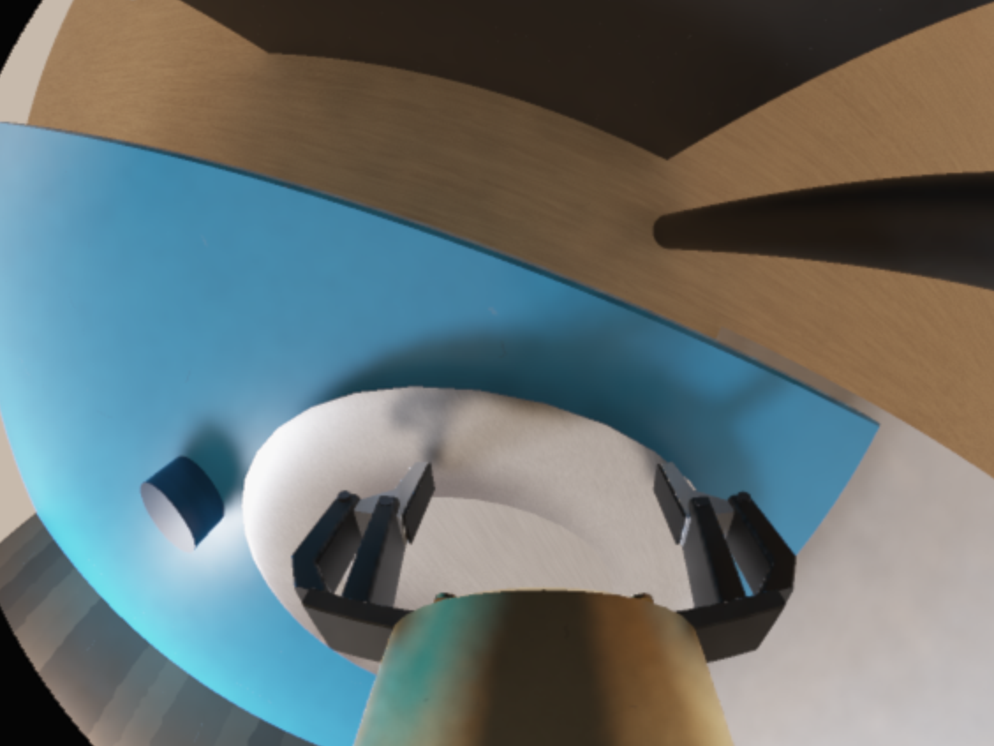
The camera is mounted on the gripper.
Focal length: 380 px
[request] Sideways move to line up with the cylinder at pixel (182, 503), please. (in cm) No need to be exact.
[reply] 19 cm left
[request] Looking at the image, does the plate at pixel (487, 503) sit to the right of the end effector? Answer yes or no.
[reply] No
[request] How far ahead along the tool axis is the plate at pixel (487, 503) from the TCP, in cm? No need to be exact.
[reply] Around 1 cm
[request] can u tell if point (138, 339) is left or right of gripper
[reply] Left
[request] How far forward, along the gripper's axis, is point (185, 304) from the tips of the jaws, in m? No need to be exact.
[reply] Around 0.01 m
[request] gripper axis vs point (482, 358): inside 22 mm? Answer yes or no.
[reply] No
